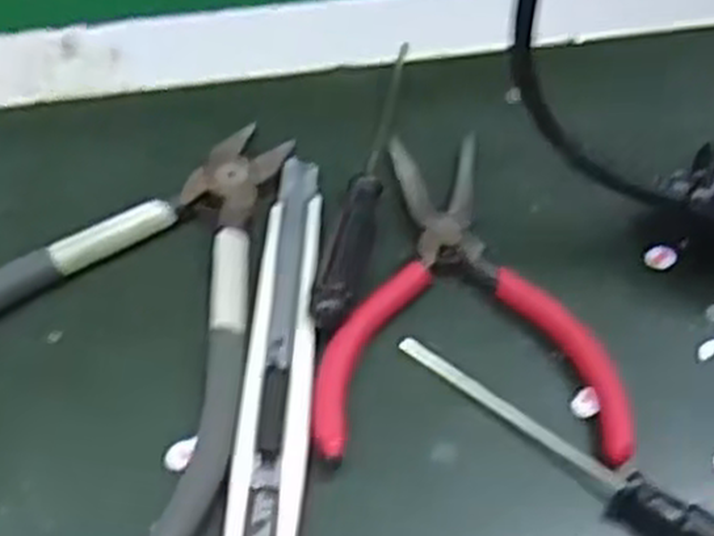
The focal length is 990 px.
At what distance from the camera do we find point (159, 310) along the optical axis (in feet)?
0.997

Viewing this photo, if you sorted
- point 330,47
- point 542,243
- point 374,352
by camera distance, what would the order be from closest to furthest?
point 374,352 < point 542,243 < point 330,47

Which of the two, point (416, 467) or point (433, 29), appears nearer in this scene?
point (416, 467)

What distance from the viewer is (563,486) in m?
0.285

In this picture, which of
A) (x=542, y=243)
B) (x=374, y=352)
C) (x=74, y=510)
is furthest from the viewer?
(x=542, y=243)

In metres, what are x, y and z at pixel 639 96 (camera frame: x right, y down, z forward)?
(0.106, -0.064, 0.376)

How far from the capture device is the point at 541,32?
0.392 metres

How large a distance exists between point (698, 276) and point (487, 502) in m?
0.108

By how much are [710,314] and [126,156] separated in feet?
0.656

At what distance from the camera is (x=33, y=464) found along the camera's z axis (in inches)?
10.81

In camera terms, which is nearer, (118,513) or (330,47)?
(118,513)

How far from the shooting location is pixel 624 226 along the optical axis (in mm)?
339

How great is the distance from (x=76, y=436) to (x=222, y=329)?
2.04 inches

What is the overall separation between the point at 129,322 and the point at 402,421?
0.088m

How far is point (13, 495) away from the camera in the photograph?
0.268 meters

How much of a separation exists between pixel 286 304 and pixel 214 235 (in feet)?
0.112

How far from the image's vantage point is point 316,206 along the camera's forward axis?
328 millimetres

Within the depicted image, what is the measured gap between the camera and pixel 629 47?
386mm

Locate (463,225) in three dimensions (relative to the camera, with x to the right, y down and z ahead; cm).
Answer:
(3.5, -1.4, 32.4)

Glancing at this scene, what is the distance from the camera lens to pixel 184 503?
26.3 centimetres

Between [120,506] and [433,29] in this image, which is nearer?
[120,506]

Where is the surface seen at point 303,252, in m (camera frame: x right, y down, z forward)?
(-0.017, -0.005, 0.316)
